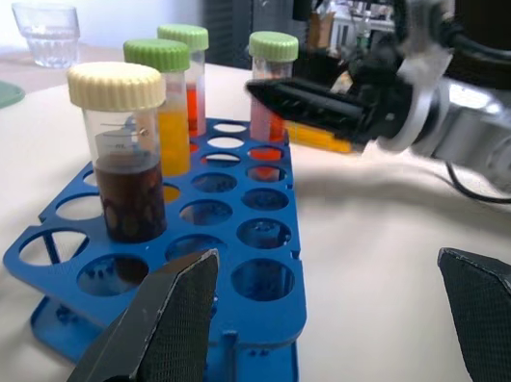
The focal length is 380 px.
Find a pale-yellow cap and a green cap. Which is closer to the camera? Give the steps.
Pale-yellow cap: pixel (105, 86), depth ≈ 13.8 cm
Green cap: pixel (279, 47), depth ≈ 26.0 cm
Depths: 13.8 < 26.0
Closer: pale-yellow cap
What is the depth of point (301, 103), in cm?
25.4
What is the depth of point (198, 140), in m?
0.29
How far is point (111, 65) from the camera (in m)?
0.15
